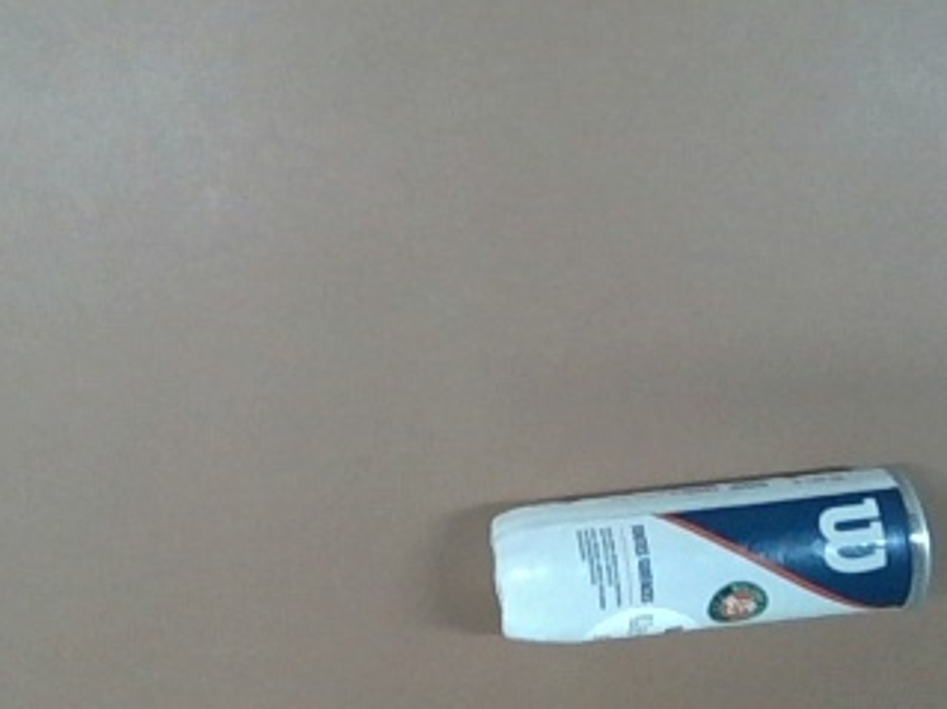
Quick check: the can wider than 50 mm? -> Yes.
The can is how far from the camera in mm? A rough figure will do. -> 575 mm.
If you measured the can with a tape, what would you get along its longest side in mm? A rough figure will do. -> 215 mm.
